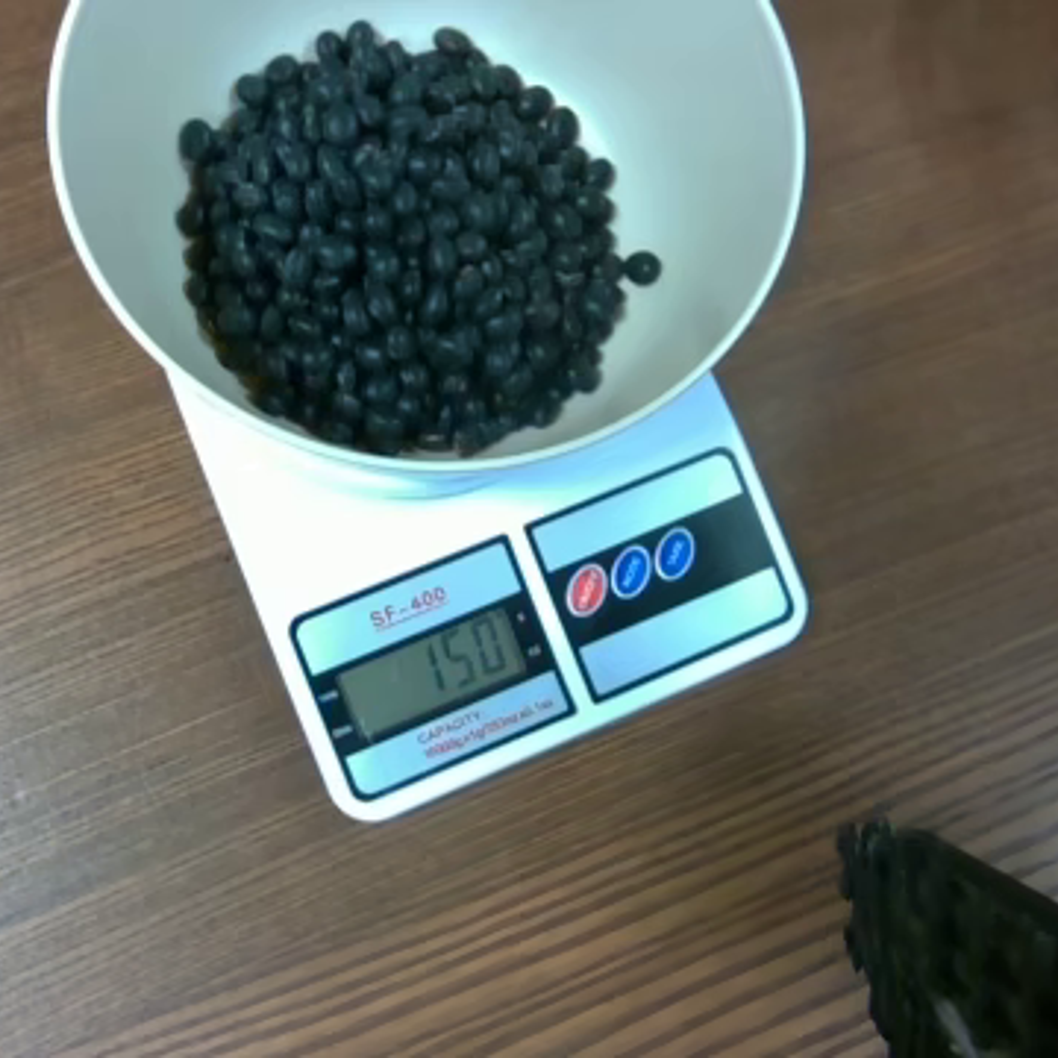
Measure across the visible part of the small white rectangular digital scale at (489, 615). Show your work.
True size ~ 15.1 cm
Edge pixels: (259, 613), (734, 423)
Size in the image = sqrt((734 - 259)**2 + (613 - 423)**2) = 512 px
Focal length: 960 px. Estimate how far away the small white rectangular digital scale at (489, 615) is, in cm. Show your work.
Distance = focal length * true size / size in the image = 960 * 15.1 / 512 = 28.3 cm
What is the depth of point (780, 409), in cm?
31.3
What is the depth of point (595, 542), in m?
0.279
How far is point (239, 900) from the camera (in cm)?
27.4
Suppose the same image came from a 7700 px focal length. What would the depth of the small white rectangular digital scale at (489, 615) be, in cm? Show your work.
Distance = focal length * true size / size in the image = 7700 * 15.1 / 512 = 227.1 cm
